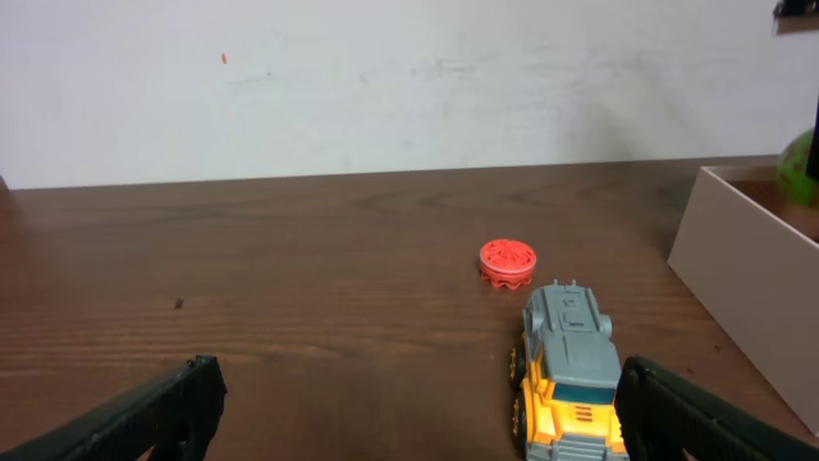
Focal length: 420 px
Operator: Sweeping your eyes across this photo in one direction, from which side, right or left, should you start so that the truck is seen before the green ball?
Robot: Left
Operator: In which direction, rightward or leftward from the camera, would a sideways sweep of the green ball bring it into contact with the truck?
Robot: Leftward
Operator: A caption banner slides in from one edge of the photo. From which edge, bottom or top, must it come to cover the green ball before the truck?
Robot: Top
